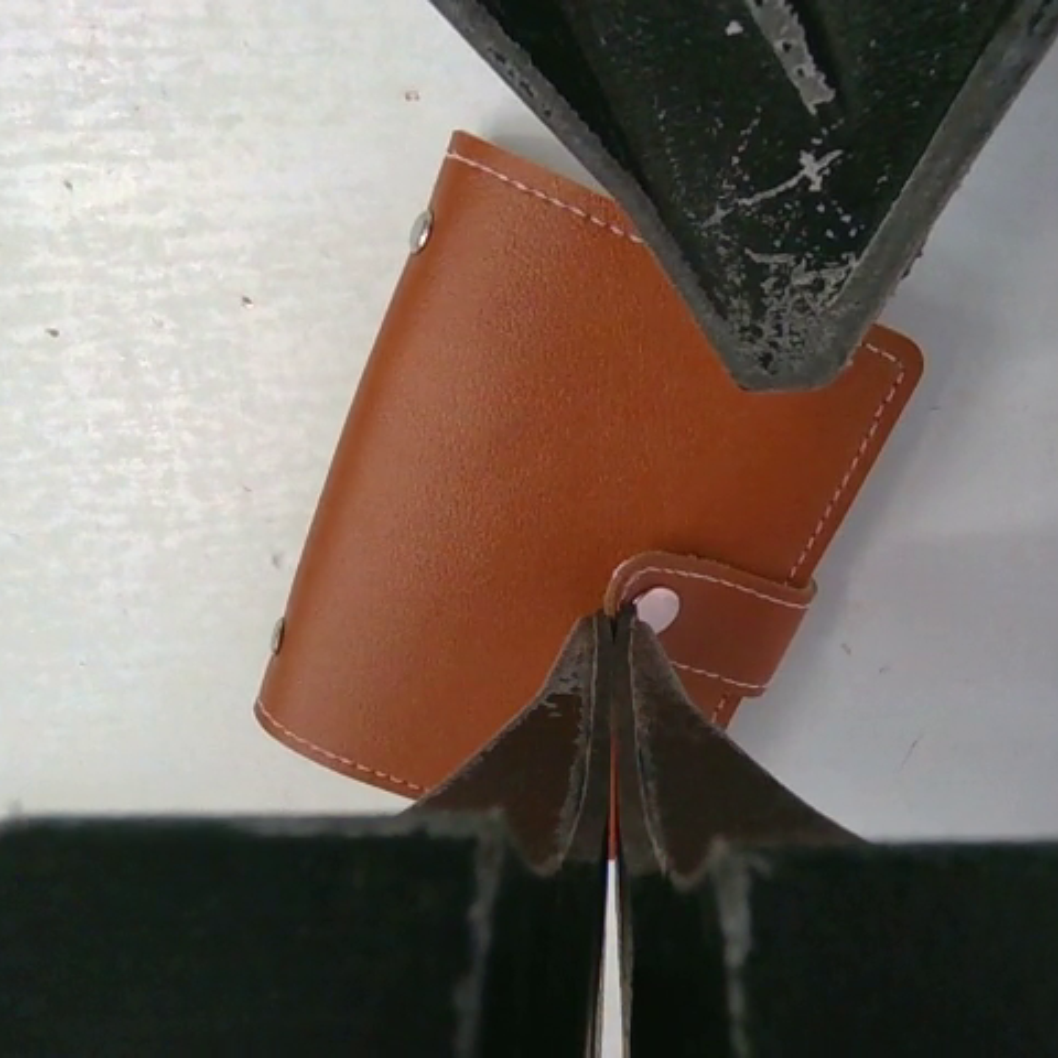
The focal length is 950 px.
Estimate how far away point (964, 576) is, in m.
0.175
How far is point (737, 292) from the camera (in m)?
0.100
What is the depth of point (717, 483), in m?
0.147
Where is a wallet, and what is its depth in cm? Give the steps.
Location: (565, 479)
Edges: (347, 426), (792, 634)
Span in the image = √((792 − 347)² + (634 − 426)²) = 491 px
True span ≈ 7.9 cm
Depth = focal length × true span ÷ span in the image = 950 × 7.9 ÷ 491 = 15.3 cm
